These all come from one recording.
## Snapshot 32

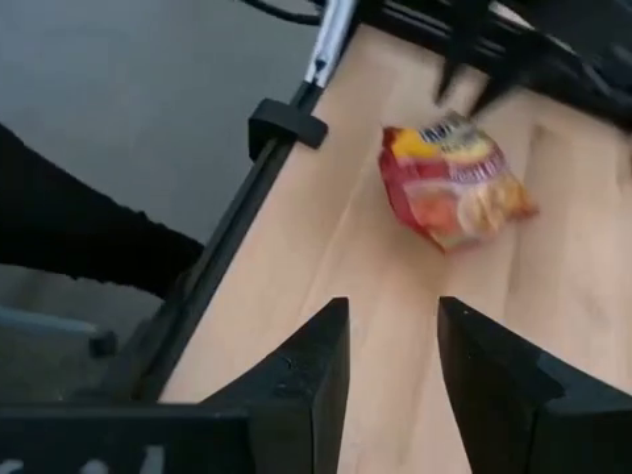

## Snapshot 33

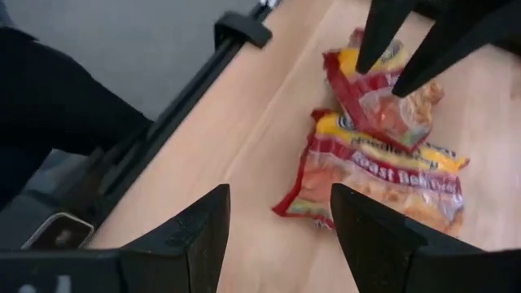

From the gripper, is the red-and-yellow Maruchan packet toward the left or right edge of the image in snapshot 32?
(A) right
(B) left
A
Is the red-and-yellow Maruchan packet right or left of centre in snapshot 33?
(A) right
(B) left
A
